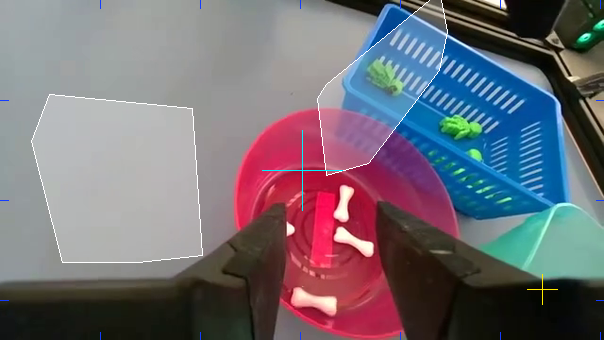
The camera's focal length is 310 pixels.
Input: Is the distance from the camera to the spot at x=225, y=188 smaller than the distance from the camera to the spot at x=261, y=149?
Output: Nope
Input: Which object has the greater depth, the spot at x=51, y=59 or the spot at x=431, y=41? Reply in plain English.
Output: That would be the spot at x=431, y=41.
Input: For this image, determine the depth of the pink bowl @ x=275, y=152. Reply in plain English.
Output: Depth: 18 cm.
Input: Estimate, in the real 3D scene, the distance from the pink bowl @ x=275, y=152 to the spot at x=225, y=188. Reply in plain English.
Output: Just about 4 cm.
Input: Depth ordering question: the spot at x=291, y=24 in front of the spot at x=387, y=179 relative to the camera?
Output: Nope
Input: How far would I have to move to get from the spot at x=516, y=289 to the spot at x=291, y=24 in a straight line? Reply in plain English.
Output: Roughly 29 cm in a straight line.
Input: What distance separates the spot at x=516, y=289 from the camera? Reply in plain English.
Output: The spot at x=516, y=289 sits about 5 cm away.
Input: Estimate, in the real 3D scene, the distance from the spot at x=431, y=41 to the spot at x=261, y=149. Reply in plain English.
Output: approx 17 cm
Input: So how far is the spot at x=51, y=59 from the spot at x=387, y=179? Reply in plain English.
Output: I'd say 23 cm.
